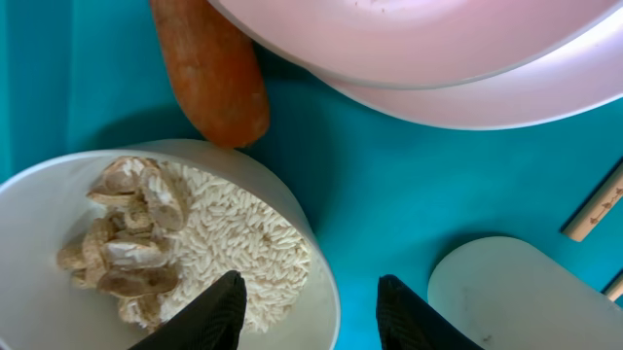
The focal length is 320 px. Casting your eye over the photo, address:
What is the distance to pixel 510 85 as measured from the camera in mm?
109

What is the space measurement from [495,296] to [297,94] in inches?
4.15

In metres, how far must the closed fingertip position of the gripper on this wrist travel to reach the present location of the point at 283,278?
0.04

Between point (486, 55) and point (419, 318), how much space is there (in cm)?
6.2

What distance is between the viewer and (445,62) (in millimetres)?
77

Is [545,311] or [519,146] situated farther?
[519,146]

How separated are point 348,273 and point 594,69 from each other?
0.12 metres

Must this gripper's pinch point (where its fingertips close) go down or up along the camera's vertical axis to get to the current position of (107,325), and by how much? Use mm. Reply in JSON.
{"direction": "down", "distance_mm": 32}

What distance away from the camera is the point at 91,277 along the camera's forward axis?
12.5cm

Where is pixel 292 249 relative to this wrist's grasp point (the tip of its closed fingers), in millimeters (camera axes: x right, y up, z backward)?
(-7, 3, -38)

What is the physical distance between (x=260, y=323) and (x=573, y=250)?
0.15 meters

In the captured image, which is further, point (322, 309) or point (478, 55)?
point (322, 309)

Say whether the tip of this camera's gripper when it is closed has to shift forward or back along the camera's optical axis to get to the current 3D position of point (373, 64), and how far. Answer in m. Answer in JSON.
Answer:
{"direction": "back", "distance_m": 0.021}

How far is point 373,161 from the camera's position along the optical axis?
0.13m

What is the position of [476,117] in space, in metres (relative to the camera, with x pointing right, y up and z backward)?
(0.055, 0.020, -0.105)

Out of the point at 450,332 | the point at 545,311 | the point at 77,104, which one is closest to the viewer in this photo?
the point at 450,332

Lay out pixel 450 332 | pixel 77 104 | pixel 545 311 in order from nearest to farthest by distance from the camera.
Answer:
1. pixel 450 332
2. pixel 545 311
3. pixel 77 104

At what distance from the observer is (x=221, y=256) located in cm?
12.8

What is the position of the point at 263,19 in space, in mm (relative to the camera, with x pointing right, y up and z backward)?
(-10, 33, -67)

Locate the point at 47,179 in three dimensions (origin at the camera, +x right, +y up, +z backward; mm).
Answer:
(-81, -1, -96)

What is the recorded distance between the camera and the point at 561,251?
0.501ft

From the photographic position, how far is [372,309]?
0.17m

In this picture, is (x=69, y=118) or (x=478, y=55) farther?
(x=69, y=118)

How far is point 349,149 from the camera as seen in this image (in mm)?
131

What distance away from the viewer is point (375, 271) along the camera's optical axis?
0.515 ft

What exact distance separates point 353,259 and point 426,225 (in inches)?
1.50

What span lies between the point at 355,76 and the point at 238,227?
0.263 feet
